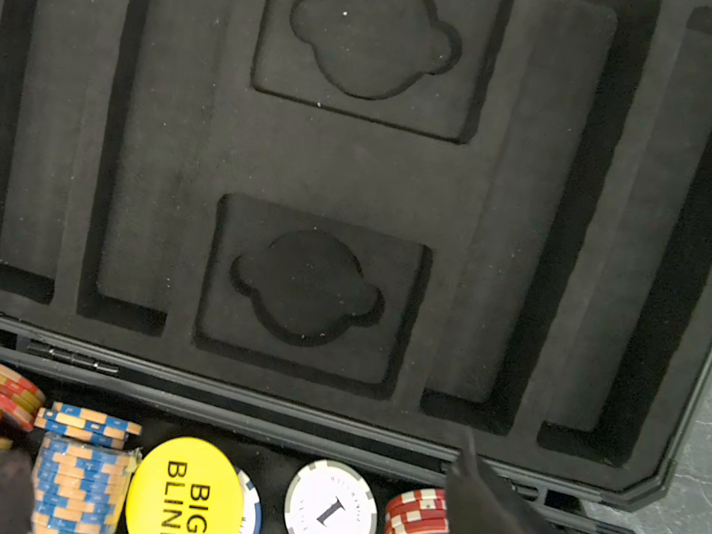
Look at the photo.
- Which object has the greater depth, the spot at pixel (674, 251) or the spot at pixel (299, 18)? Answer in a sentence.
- Of the two, the spot at pixel (674, 251) and the spot at pixel (299, 18), the farther is the spot at pixel (674, 251).
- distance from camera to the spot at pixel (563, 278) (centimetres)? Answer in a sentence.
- The range from the camera to the spot at pixel (563, 278) is 21.2 cm.
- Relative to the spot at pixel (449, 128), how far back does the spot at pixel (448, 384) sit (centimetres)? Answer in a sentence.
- With the spot at pixel (449, 128) set to zero depth, the spot at pixel (448, 384) sits at 3.8 cm.
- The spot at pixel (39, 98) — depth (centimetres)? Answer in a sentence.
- In camera coordinates, the spot at pixel (39, 98) has a depth of 17.2 cm.
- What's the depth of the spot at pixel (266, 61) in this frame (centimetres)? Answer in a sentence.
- The spot at pixel (266, 61) appears at a camera distance of 17.8 cm.
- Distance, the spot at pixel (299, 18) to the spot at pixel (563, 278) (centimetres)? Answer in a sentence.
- The straight-line distance between the spot at pixel (299, 18) and the spot at pixel (563, 278) is 13.9 cm.
